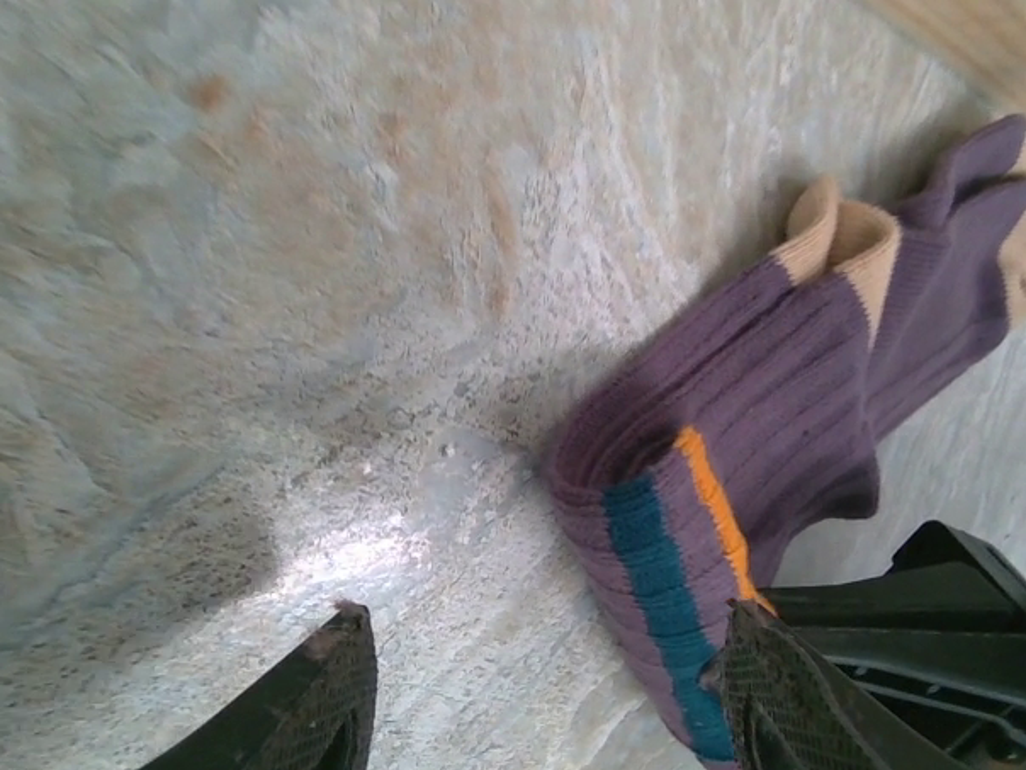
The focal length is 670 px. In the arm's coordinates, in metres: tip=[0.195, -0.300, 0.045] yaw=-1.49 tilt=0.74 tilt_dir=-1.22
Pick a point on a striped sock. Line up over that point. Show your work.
Striped sock: pixel (765, 410)
Spot straight below the gripper: (415, 546)
Offset right in the image ≈ 0.091 m
Offset up in the image ≈ 0.011 m
Image right, in the arm's axes = (cos(yaw), sin(yaw)) = (cos(-1.49), sin(-1.49)) = (0.081, -0.997)
Image up, in the arm's axes = (-sin(yaw), cos(yaw)) = (0.997, 0.081)
Move = offset right × image right + offset up × image up = 0.091 × (0.081, -0.997) + 0.011 × (0.997, 0.081) = (0.018, -0.090) m
Goal = tip + move = (0.195, -0.300) + (0.018, -0.090) = (0.213, -0.390) m
Distance to move = √(0.018² + (-0.090)²) = 0.092 m
Lined up before moving (within 0.02 m)? 0.092 ≥ 0.02, so no
